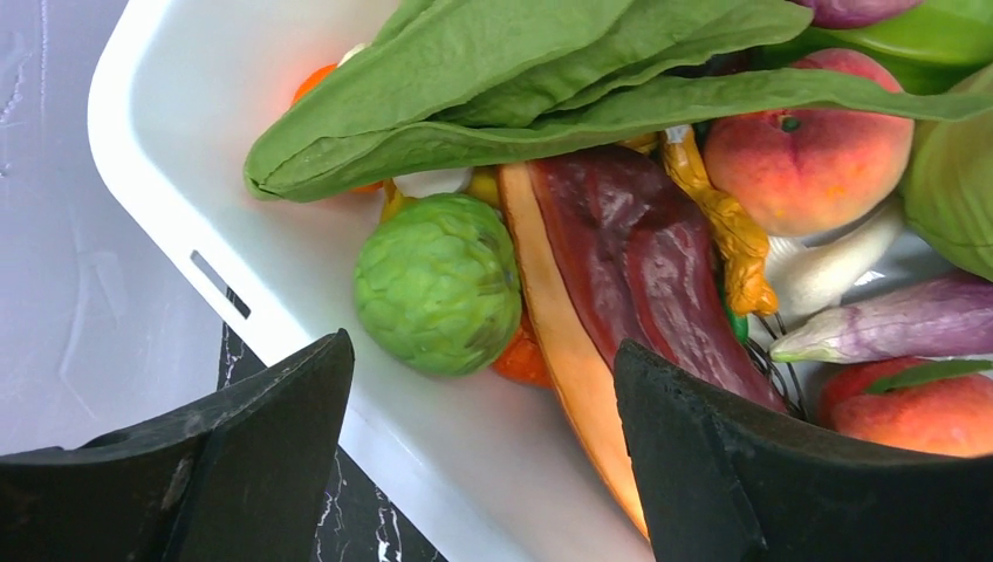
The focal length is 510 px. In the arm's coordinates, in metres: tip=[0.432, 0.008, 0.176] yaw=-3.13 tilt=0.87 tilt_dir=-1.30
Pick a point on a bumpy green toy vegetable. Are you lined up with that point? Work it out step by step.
Bumpy green toy vegetable: at (436, 268)
Where the gripper would land if lowered straight down: (517, 330)
Gap right in the image ≈ -0.025 m
Gap up in the image ≈ 0.024 m
Image right, in the arm's axes = (cos(yaw), sin(yaw)) = (cos(-3.13), sin(-3.13)) = (-1.000, -0.012)
Image up, in the arm's axes = (-sin(yaw), cos(yaw)) = (0.012, -1.000)
Move = gap right × image right + gap up × image up = -0.025 × (-1.000, -0.012) + 0.024 × (0.012, -1.000) = (0.025, -0.024) m
Goal = tip + move = (0.432, 0.008) + (0.025, -0.024) = (0.457, -0.016) m
Distance to move = √(0.025² + (-0.024)²) = 0.035 m
Lined up (within 0.02 m)? 0.035 ≥ 0.02, so no
